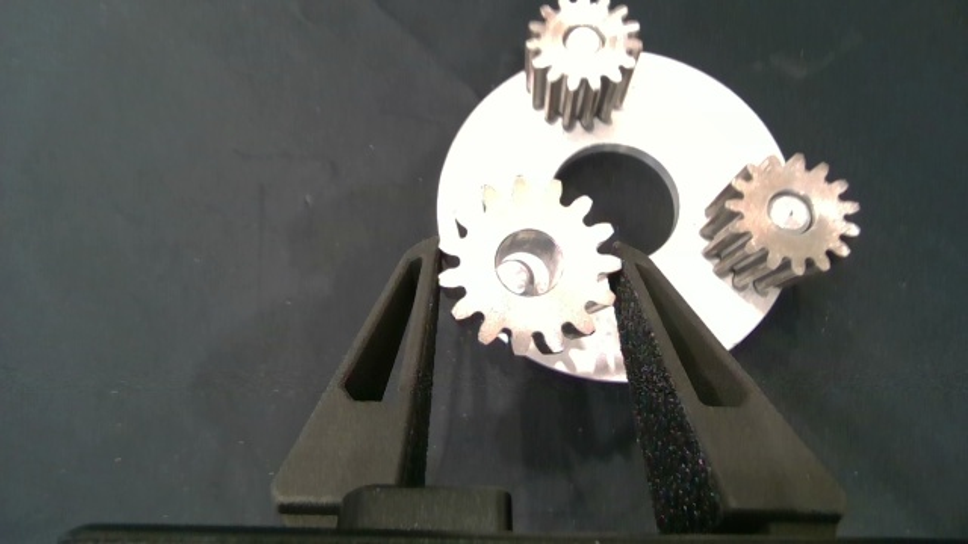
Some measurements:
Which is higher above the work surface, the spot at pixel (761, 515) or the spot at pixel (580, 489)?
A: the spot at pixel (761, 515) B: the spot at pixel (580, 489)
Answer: A
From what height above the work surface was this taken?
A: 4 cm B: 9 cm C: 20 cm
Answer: C
